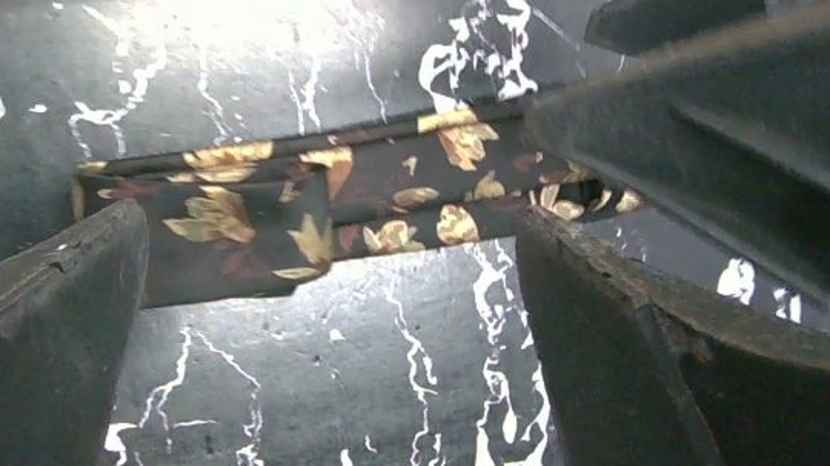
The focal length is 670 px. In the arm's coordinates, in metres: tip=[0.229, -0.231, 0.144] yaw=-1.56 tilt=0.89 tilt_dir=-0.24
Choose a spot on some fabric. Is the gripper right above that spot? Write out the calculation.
Fabric: pixel (268, 209)
Spot straight below the gripper: (262, 186)
Error right in the image: about 0.003 m
Error up in the image: about -0.008 m
Image right, in the arm's axes = (cos(yaw), sin(yaw)) = (cos(-1.56), sin(-1.56)) = (0.011, -1.000)
Image up, in the arm's axes = (-sin(yaw), cos(yaw)) = (1.000, 0.011)
Move = error right * image right + error up * image up = 0.003 * (0.011, -1.000) + (-0.008) * (1.000, 0.011) = (-0.008, -0.003) m
Goal = tip + move = (0.229, -0.231) + (-0.008, -0.003) = (0.221, -0.234) m
Length of the move = sqrt((-0.008)^2 + (-0.003)^2) = 0.009 m
Lined up (within 0.02 m)? 0.009 < 0.02, so yes
